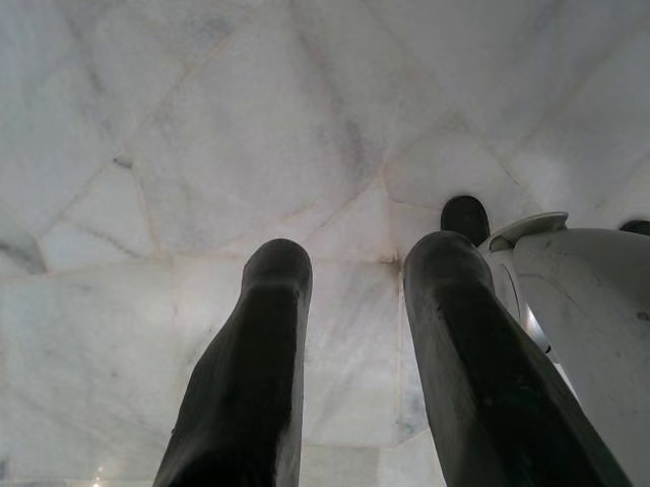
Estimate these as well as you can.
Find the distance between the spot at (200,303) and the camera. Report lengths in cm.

About 65.7 centimeters.

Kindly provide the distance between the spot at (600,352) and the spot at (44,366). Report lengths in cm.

About 82.1 centimeters.

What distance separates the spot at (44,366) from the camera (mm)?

About 700 millimeters.

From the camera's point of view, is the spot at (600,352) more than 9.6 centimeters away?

Yep.

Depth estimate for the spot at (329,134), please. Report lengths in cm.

About 59.9 centimeters.

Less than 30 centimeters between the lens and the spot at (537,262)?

Yep.

